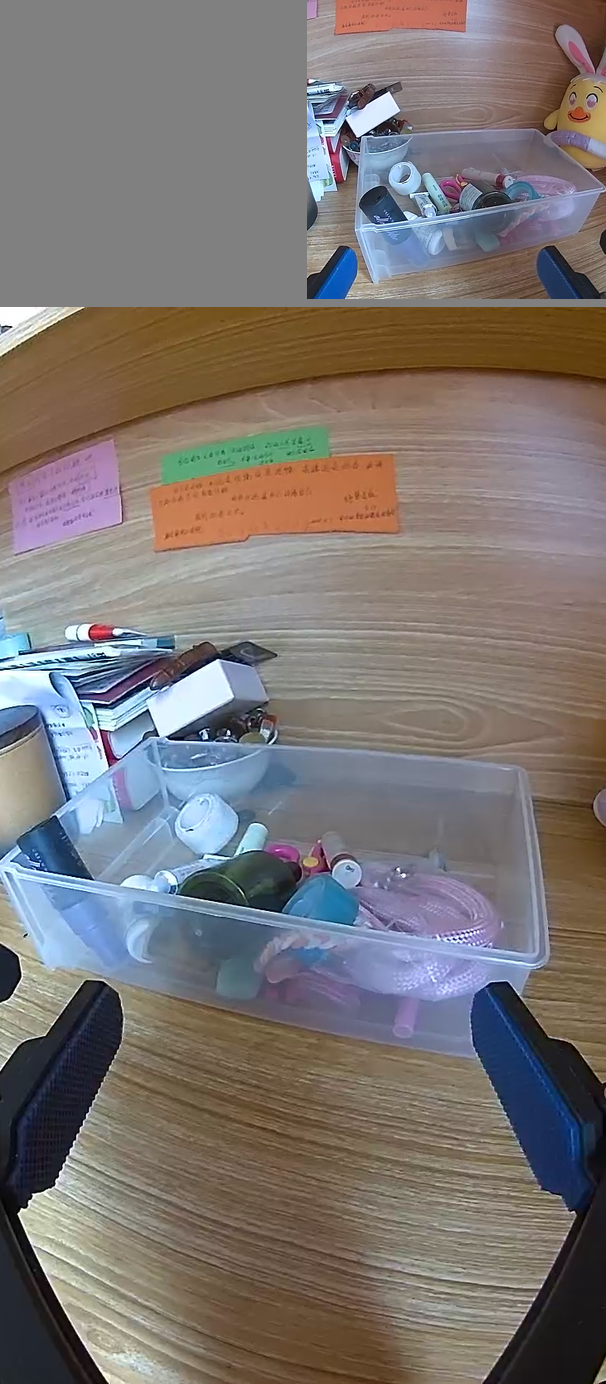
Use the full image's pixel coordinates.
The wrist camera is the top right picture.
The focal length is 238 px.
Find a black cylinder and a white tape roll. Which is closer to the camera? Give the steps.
Black cylinder: at (382, 208), depth ≈ 17.2 cm
White tape roll: at (405, 177), depth ≈ 31.4 cm
Depths: 17.2 < 31.4
Answer: black cylinder
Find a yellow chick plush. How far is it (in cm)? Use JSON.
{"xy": [591, 119], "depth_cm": 33.6}
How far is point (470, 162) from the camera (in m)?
0.349
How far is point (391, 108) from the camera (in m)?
0.312
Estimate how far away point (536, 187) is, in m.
0.277
